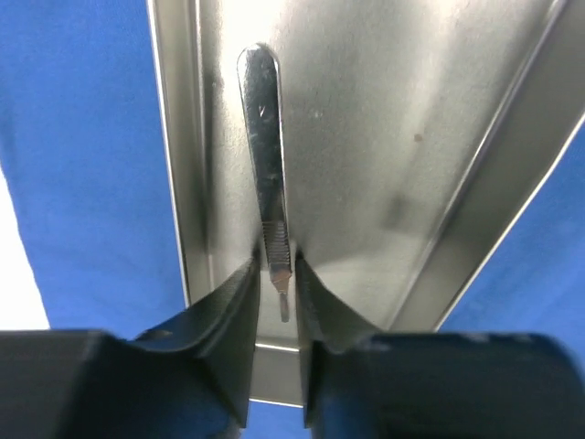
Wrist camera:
- Lateral offset, tool tip to the small pale metal tray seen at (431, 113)? A rough figure will do.
- Right 2 in.
- Does the hand's line of travel pass the thin metal instrument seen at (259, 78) at a distance of 2 in or less? True or false?
- False.
